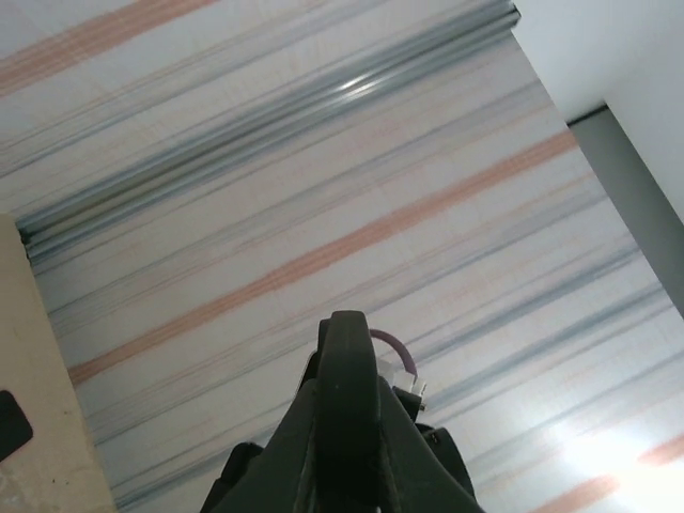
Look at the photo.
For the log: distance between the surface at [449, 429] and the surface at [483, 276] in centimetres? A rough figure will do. 26
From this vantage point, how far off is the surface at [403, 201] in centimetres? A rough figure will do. 73
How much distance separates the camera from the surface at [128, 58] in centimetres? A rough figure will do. 49
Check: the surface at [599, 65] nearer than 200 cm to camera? yes
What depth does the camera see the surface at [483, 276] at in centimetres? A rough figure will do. 71
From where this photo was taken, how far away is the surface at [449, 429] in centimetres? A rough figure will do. 67
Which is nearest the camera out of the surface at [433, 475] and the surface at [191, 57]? surface at [433, 475]
